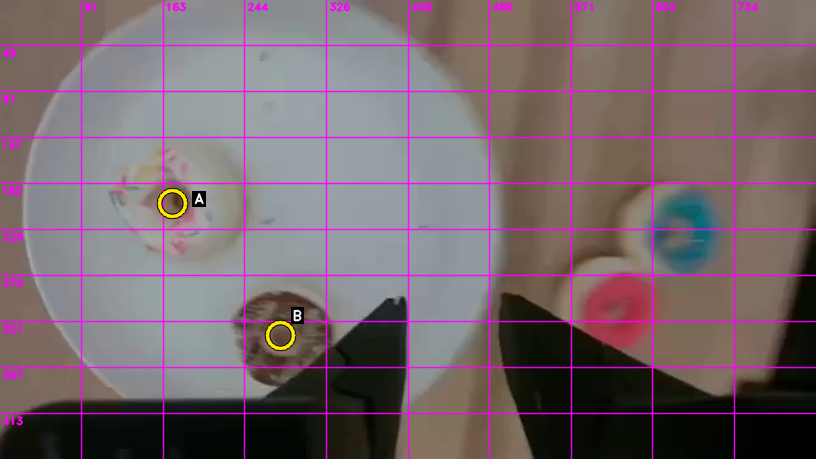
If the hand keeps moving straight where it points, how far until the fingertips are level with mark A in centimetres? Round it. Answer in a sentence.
The forward offset of mark A from the gripper's fingertips along the gripper's axis is 7 centimeters.
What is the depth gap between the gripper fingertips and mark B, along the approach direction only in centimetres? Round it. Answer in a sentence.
Depth-wise, along the approach, mark B lies in front of the fingers by 6 centimeters.
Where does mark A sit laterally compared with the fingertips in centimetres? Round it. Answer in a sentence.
Laterally, mark A lies away from the gripper tips by 11 centimeters left.
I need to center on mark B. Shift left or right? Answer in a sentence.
Mark B lies to the gripper's left.
